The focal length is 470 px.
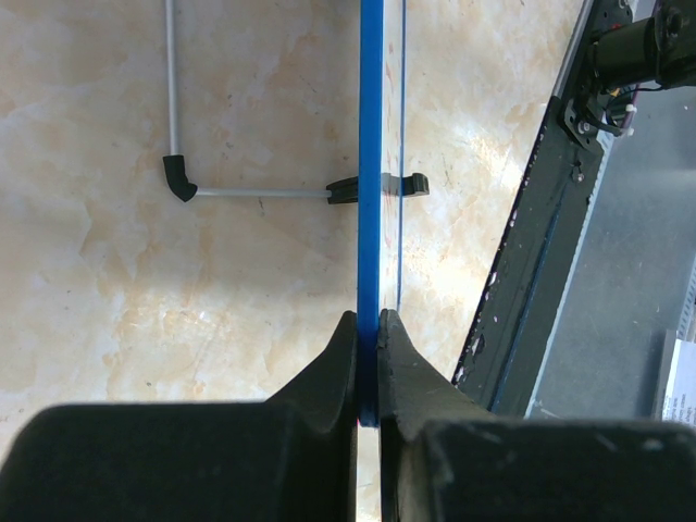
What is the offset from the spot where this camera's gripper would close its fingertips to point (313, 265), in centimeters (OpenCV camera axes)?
(-3.0, -1.6, 17.2)

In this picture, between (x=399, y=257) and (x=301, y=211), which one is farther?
(x=399, y=257)

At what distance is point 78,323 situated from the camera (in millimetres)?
242

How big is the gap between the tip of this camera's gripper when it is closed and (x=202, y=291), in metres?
0.16

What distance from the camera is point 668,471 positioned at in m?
0.03

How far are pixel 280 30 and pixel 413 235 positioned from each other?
0.18 m

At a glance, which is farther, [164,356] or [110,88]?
[164,356]

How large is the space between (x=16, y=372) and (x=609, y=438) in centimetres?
26.7

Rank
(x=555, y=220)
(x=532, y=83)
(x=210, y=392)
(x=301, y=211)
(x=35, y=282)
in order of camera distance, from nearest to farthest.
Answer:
(x=35, y=282) → (x=210, y=392) → (x=301, y=211) → (x=532, y=83) → (x=555, y=220)

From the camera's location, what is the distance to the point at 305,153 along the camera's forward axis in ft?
1.01

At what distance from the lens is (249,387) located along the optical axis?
30.0 centimetres

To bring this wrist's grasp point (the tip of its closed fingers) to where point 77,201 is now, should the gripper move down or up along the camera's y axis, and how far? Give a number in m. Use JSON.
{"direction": "up", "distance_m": 0.049}

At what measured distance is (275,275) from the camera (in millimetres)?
304

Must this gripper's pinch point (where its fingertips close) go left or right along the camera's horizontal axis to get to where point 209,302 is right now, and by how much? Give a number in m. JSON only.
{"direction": "left", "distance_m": 0.089}

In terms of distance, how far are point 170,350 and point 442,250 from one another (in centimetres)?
22.7

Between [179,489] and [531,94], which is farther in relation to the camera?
[531,94]

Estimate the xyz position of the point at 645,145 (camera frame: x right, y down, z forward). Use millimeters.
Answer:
(400, -156, 608)

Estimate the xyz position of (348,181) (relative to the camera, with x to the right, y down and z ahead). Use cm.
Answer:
(0.1, -5.5, 32.6)

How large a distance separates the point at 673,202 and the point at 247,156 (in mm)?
675

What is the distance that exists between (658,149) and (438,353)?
0.49 meters

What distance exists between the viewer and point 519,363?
0.46m

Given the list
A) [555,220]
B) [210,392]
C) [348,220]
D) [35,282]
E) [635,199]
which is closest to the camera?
[35,282]

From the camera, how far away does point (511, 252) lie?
0.45 meters

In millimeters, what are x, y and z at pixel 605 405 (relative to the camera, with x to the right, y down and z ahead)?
(331, 186, 585)

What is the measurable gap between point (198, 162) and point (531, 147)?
1.101 ft

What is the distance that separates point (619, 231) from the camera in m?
0.58

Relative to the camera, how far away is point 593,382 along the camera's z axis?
563mm
